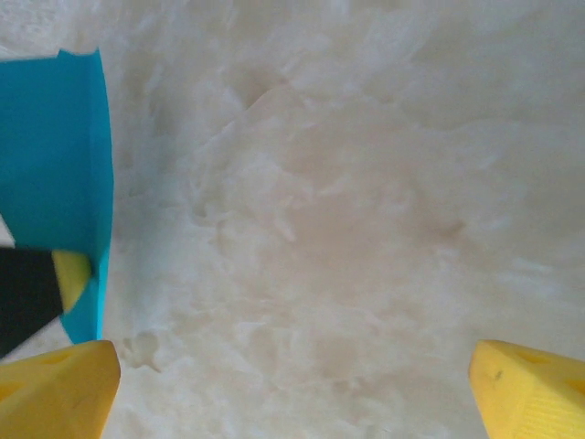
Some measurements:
### Point column 338, row 325 or the plane @ column 50, row 146: which one is farther away from the camera? Answer in a sentence.
When point column 338, row 325 and the plane @ column 50, row 146 are compared by camera distance, the farther is the plane @ column 50, row 146.

### Give me the range from the camera to point column 526, row 113. A rough figure will do. Answer in a sentence.
Point column 526, row 113 is at a depth of 6 in.

### Point column 129, row 246 is how far from the camera? A rough figure will do. Answer in a sentence.
The depth of point column 129, row 246 is 11 in.

### Farther one, point column 225, row 180 or point column 55, row 353? Answer in a sentence.
Of point column 225, row 180 and point column 55, row 353, the one farther from the camera is point column 225, row 180.

### Need depth of point column 60, row 136 from the camera. A rough figure will do. Answer in a sentence.
From the viewpoint of this photo, point column 60, row 136 is 9 in away.

### i need the depth for point column 355, row 252
A rough figure will do. Answer in a sentence.
From the lens, point column 355, row 252 is about 7 in away.

